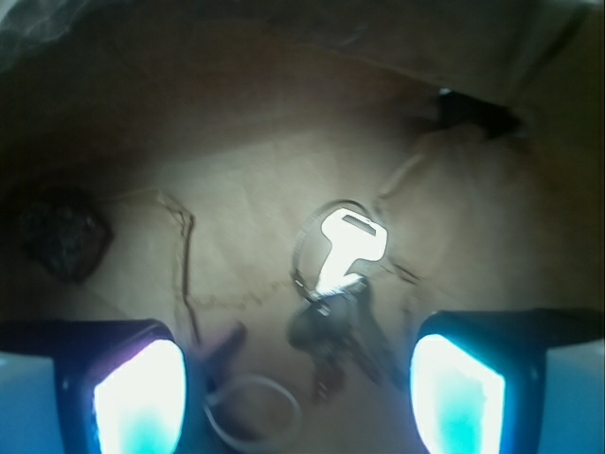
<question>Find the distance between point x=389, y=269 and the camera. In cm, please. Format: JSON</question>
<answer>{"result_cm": 16}</answer>
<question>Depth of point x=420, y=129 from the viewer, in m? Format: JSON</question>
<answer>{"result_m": 0.17}</answer>
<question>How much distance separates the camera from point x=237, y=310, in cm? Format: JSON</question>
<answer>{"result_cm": 15}</answer>
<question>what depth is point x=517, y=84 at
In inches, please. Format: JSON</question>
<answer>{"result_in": 4}</answer>
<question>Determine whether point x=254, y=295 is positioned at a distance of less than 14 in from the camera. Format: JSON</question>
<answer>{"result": true}</answer>
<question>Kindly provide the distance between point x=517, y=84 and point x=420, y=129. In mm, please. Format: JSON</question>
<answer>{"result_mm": 70}</answer>
